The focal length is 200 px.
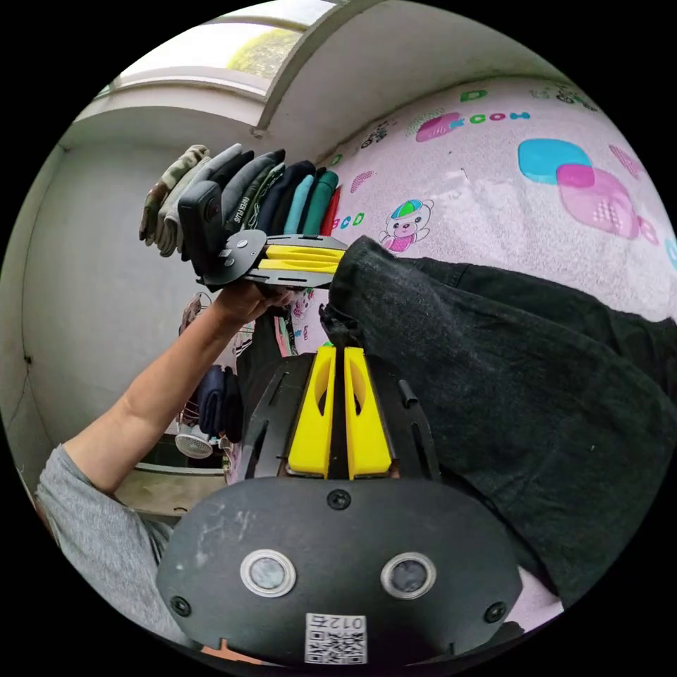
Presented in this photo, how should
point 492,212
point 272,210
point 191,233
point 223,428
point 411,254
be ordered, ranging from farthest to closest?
1. point 223,428
2. point 272,210
3. point 411,254
4. point 492,212
5. point 191,233

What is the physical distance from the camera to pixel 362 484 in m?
0.05

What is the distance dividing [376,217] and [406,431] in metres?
0.50

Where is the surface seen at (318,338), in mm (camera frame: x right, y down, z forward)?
(-57, -19, 527)

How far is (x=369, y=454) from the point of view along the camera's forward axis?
0.06 metres

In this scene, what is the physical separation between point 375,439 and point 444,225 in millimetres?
362

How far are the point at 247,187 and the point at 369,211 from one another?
0.35 meters

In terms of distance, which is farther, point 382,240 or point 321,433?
point 382,240

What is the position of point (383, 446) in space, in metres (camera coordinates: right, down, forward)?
(0.016, 0.035, 0.064)

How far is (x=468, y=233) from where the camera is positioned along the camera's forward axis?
0.24 meters

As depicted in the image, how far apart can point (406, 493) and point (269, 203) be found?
0.65 metres

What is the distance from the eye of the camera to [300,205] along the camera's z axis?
0.51 metres

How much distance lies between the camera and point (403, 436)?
0.217 ft

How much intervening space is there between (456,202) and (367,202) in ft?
0.91

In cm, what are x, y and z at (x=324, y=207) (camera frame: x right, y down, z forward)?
(-4.9, -46.0, 56.6)

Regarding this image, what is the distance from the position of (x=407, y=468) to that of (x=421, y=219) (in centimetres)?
40.8

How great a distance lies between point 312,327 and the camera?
0.56 metres

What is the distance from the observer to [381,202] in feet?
1.37

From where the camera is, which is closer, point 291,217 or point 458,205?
point 458,205

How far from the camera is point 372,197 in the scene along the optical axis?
45.0 centimetres

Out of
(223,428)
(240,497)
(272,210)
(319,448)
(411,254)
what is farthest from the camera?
(223,428)

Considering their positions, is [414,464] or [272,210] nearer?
[414,464]

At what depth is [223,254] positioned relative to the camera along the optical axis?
17.8 cm
